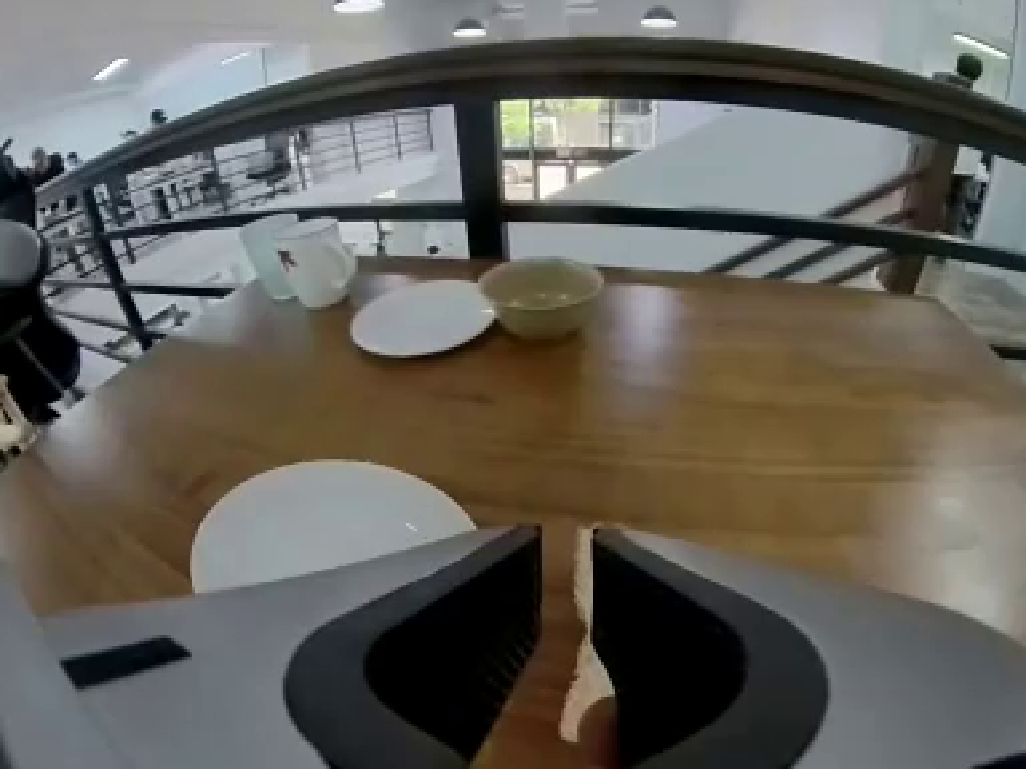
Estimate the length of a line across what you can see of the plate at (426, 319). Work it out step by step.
True span ≈ 13.9 cm
Edge pixels: (354, 336), (486, 303)
Apparent span = √((486 - 354)² + (336 - 303)²) = 136 px
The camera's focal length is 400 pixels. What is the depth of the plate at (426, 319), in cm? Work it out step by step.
Depth = focal length × true span / apparent span = 400 × 13.9 / 136 = 40.9 cm
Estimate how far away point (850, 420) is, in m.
0.280
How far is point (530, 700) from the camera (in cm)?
13.8
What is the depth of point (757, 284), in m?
0.488
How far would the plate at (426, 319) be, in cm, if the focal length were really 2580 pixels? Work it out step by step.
Depth = focal length × true span / apparent span = 2580 × 13.9 / 136 = 263.7 cm
